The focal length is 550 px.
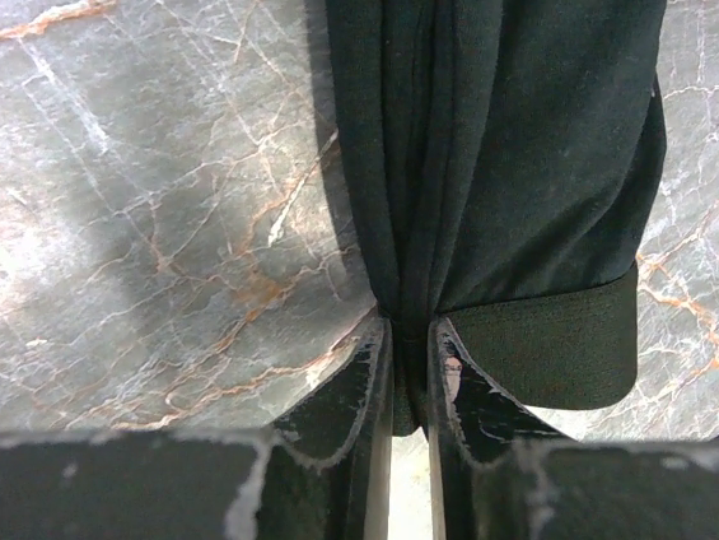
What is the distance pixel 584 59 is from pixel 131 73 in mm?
116

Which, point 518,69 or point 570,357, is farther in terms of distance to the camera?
point 570,357

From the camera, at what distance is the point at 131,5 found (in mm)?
116

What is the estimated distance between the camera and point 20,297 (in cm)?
12.2

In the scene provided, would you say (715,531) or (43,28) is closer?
(715,531)

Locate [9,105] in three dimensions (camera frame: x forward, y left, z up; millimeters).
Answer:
(113, 67, 32)

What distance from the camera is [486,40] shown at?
0.131m

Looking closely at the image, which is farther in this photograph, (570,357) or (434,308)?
(570,357)

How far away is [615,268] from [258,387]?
0.371 ft

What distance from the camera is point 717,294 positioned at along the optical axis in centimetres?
21.6

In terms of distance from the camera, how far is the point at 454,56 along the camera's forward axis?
129 mm

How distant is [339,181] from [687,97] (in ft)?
0.437

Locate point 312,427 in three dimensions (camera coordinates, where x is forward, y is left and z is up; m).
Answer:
(0.079, 0.006, -0.022)

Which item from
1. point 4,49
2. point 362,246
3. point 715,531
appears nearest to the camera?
point 715,531

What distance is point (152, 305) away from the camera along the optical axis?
0.132 m

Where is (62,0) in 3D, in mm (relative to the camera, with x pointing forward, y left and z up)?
(111, 57, 52)

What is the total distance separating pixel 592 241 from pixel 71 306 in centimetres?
14.2

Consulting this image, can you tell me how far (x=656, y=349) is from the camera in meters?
0.209

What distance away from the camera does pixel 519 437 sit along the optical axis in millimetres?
72

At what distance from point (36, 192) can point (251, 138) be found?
0.045 metres

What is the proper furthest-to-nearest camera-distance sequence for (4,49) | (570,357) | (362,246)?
(570,357)
(362,246)
(4,49)

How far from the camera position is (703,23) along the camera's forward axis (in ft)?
0.578

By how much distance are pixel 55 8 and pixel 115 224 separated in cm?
4.3
